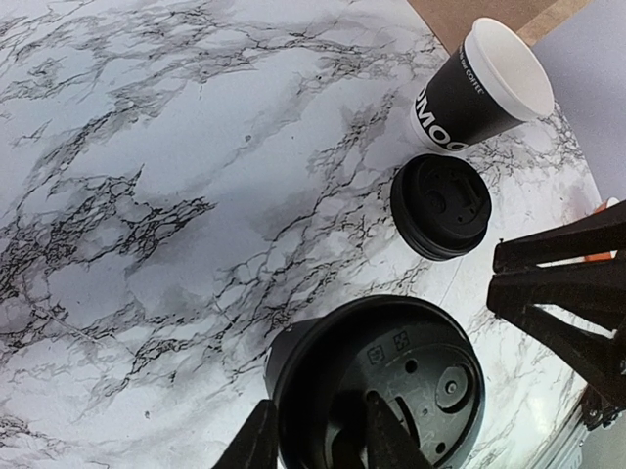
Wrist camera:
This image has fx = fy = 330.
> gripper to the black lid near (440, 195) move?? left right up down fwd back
0.092 m to the right, 0.018 m up and 0.172 m forward in the gripper frame.
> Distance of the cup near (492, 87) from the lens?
Roughly 0.186 m.
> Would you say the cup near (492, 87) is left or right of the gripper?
Right for the cup near (492, 87).
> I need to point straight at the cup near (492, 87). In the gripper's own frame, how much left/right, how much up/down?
Aligning the claw with the cup near (492, 87) in the gripper frame takes 0.116 m to the right and 0.104 m up.
